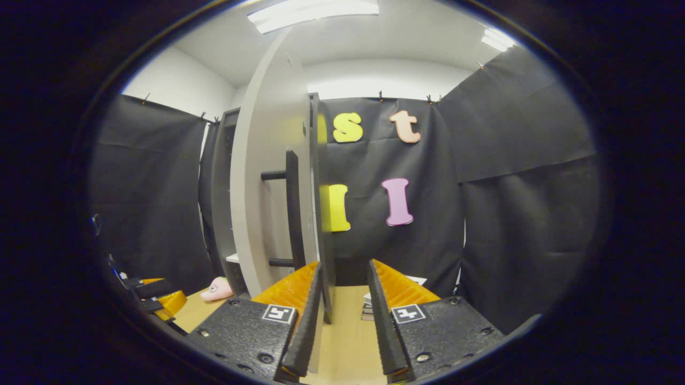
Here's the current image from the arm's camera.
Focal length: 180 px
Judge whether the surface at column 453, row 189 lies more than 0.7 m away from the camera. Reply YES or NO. YES.
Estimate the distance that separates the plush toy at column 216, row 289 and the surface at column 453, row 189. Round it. About 1.29 m.
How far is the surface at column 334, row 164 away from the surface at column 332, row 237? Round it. About 0.46 m.
